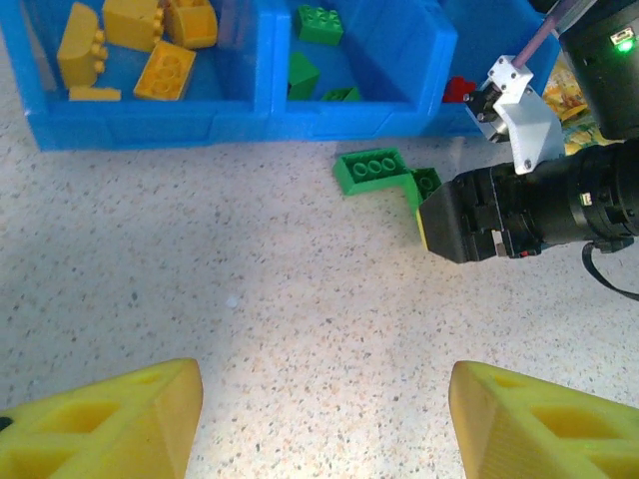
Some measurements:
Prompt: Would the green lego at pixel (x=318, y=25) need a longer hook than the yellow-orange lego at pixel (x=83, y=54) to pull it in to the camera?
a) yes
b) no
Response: a) yes

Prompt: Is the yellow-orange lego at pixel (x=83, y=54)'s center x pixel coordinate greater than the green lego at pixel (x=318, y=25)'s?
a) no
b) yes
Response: a) no

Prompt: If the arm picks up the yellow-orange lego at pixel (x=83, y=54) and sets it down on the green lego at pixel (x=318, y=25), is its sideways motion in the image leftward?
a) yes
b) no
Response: b) no

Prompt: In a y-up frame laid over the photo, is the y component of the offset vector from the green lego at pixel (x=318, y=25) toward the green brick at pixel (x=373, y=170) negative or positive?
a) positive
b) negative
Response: b) negative

